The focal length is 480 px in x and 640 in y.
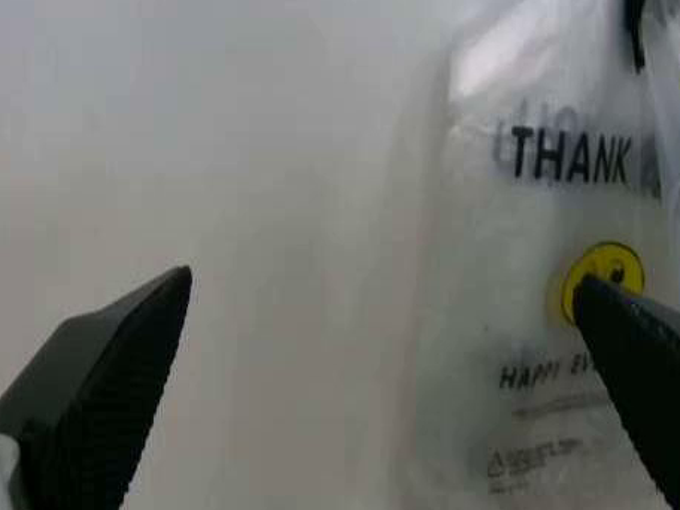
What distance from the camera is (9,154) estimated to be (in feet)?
1.445

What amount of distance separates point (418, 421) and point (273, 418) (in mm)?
170

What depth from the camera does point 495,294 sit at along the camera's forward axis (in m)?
0.402

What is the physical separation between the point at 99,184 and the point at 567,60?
1.350 feet

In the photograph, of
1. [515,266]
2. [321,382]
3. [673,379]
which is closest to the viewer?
[673,379]

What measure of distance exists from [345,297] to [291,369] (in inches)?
3.14

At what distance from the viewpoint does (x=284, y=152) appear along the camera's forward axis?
447mm

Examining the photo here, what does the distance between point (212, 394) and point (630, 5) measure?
45.9 centimetres

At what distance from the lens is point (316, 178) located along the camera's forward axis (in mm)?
453

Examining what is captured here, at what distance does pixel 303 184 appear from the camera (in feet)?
1.488

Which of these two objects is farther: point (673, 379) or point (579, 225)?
point (579, 225)

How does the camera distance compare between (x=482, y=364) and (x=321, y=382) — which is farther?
(x=321, y=382)

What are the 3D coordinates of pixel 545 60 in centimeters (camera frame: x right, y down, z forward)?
(16.0, -11.3, 38.1)

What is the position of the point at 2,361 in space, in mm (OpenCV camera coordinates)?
(-341, 81, 484)

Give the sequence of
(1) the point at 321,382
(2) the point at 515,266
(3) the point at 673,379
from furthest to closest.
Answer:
(1) the point at 321,382 → (2) the point at 515,266 → (3) the point at 673,379

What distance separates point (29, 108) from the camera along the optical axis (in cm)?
43.2

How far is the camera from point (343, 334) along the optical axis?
48.7cm

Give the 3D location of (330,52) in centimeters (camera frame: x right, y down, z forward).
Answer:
(-0.8, -13.2, 43.0)

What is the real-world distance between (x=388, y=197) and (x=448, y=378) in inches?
5.42

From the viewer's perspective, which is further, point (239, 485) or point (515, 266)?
point (239, 485)

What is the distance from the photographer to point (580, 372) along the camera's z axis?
43.7 centimetres

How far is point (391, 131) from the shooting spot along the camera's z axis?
0.446 m
